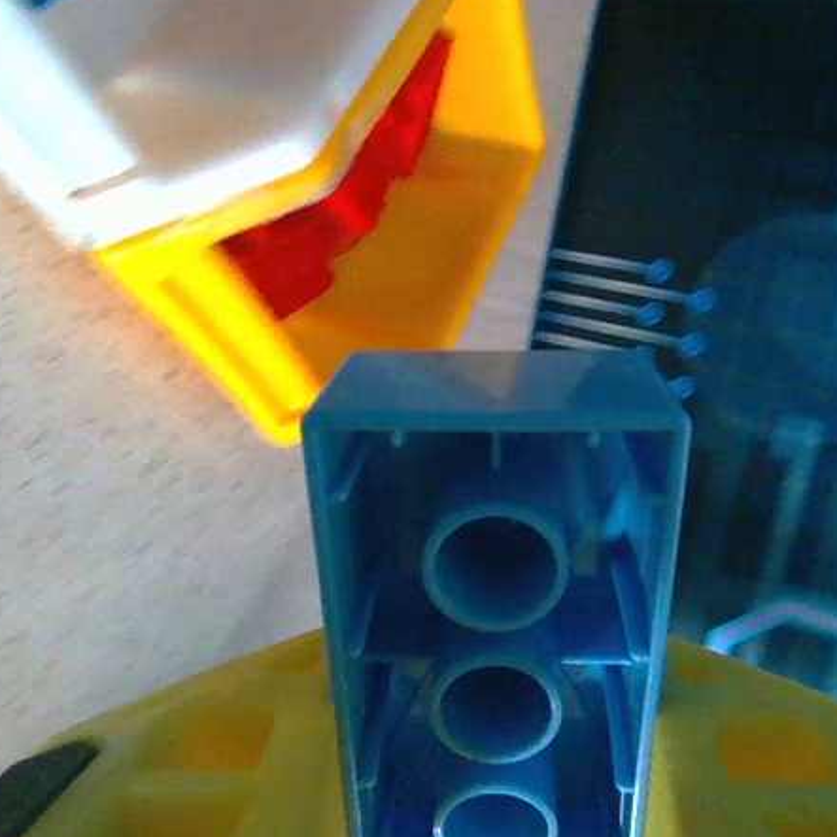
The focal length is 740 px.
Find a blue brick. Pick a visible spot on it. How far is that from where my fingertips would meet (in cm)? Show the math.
Where the fingertips would meet: at (495, 671), depth ≈ 9.3 cm
Blue brick: at (495, 492), depth ≈ 6.8 cm
Ahead = object depth − fingertip depth = 6.8 − 9.3 = -2.5 cm
Right of the fingertips ≈ 0.0 cm
Down from the fingertips ≈ -2.6 cm
Distance = √(ahead² + right² + down²) = √((-2.5)² + 0.0² + (-2.6)²) = 3.6 cm
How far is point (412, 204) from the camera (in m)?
0.335
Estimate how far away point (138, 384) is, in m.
0.259
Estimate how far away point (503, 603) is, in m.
0.071
